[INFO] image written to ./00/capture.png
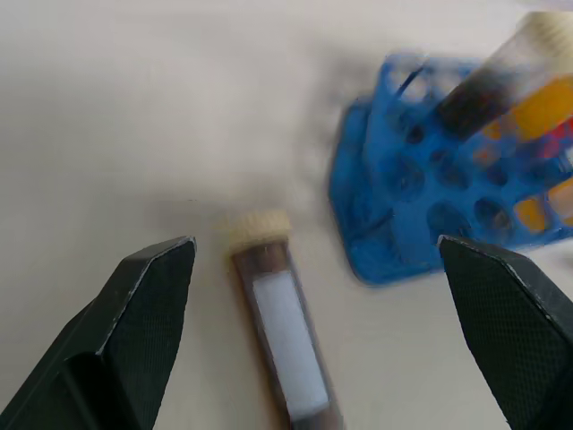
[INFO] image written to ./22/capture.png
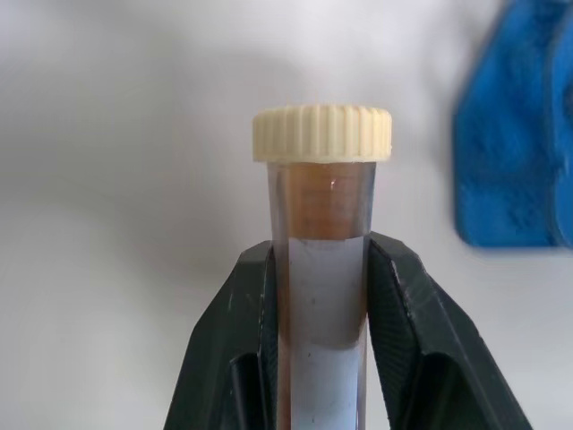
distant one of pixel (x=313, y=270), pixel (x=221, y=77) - Pixel (x=221, y=77)
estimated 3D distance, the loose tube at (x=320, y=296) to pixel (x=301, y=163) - 30 mm
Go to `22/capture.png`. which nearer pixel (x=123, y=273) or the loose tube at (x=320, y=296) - The loose tube at (x=320, y=296)
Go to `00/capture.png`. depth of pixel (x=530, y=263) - 73 mm
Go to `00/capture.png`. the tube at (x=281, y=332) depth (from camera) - 153 mm
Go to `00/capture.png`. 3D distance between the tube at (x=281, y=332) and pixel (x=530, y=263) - 104 mm
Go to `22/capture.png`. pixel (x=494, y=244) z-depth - 156 mm
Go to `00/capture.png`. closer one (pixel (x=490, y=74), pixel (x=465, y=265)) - Pixel (x=465, y=265)
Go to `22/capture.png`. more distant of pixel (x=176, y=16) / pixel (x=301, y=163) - Pixel (x=176, y=16)
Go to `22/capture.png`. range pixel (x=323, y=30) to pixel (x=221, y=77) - 43 mm
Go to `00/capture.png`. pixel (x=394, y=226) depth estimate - 174 mm
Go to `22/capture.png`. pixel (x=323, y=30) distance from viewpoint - 130 mm
